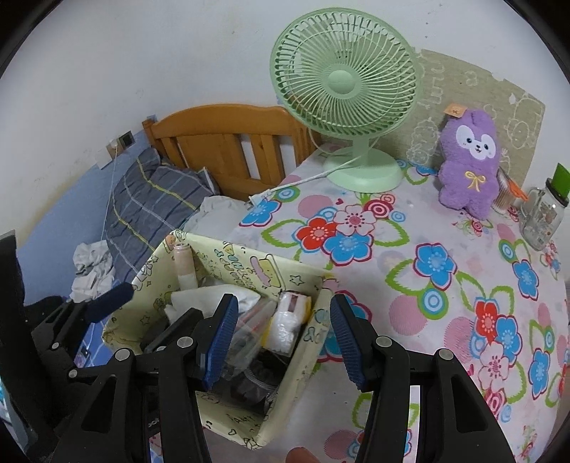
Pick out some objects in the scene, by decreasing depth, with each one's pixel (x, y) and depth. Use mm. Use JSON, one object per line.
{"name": "plaid pillow", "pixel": [154, 197], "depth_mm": 767}
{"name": "wooden headboard", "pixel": [196, 138], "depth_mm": 759}
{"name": "white cloth", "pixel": [217, 216], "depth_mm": 528}

